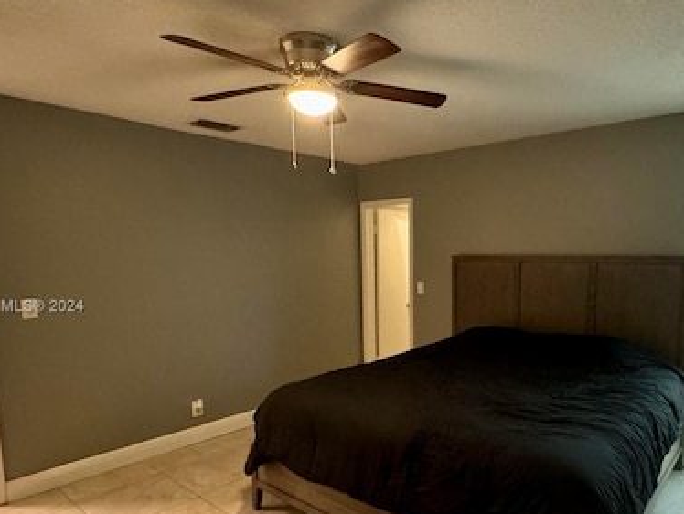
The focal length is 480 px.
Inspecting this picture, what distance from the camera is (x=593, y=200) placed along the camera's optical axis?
11.1 ft

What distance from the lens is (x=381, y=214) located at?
5380 mm

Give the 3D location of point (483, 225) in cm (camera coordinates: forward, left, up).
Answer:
(412, -129, 27)

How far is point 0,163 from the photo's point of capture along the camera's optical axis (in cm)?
336

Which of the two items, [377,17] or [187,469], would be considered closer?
[377,17]

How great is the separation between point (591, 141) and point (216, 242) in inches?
121

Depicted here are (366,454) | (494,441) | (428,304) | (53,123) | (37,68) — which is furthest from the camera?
(428,304)

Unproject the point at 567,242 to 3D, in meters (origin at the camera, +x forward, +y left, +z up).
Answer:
(3.53, -1.80, 0.12)

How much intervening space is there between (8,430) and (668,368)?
418cm

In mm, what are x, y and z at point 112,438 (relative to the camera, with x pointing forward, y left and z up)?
(3680, 1584, -1321)

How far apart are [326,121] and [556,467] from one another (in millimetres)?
2559

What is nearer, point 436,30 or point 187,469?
point 436,30

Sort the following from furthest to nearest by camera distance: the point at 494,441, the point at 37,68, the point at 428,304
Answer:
the point at 428,304 > the point at 37,68 > the point at 494,441

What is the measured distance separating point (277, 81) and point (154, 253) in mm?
1751

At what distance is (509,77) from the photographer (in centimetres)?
254

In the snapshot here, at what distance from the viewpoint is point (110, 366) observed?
3708mm

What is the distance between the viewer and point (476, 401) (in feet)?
7.67

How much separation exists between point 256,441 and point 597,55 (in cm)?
273

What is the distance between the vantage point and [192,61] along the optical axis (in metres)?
2.63

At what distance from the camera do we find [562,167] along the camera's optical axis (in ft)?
11.7

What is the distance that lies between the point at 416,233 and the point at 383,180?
70 cm

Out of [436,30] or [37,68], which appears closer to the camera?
[436,30]

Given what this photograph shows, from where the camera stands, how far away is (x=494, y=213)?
13.3 feet
